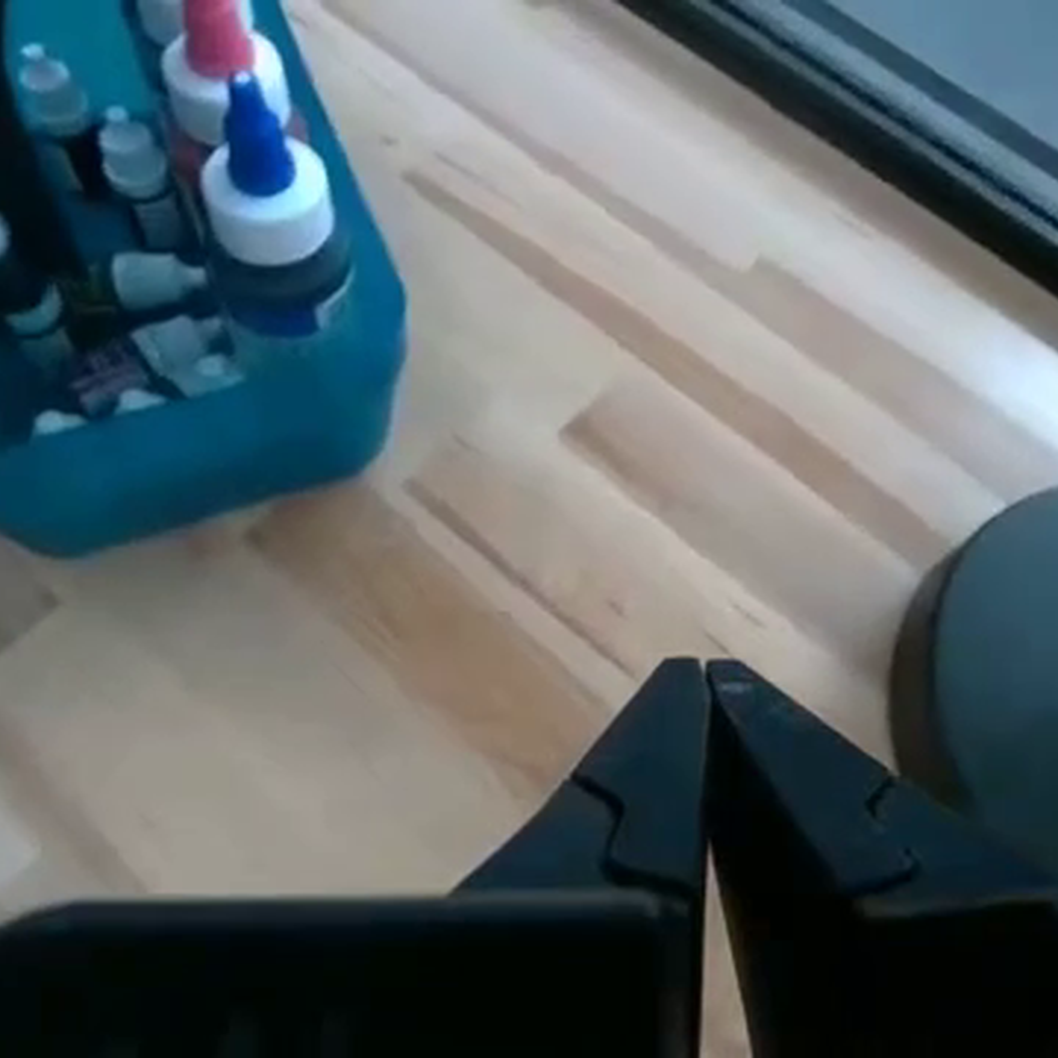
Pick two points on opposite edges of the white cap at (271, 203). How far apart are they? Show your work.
Real size ≈ 2.7 cm
Opposite edges: (209, 214), (330, 193)
Size in pixels = √((330 - 209)² + (214 - 193)²) = 123 px
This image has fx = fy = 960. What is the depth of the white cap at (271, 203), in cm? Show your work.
Distance = focal length · real size / size in pixels = 960 · 2.7 / 123 = 21.1 cm
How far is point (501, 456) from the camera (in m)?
0.303
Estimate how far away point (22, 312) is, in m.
0.240
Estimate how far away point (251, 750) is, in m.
0.252
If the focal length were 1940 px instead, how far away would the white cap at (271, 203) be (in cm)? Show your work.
Distance = focal length · real size / size in pixels = 1940 · 2.7 / 123 = 42.6 cm
